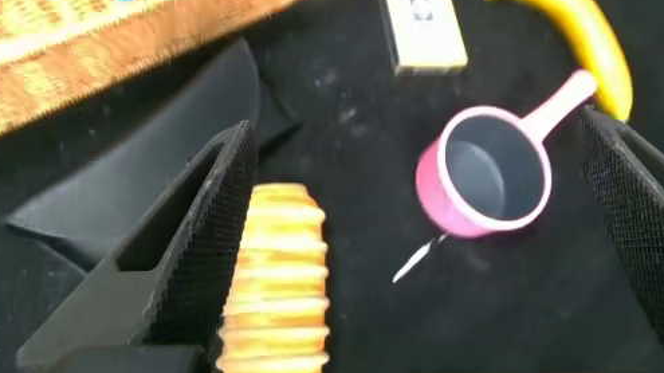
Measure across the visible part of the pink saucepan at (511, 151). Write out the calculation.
True size ≈ 8.2 cm
Edge pixels: (496, 107), (534, 218)
Apparent size = √((534 − 496)² + (218 − 107)²) = 117 px
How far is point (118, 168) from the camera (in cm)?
24.1
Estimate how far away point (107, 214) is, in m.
0.237
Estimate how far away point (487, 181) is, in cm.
35.0
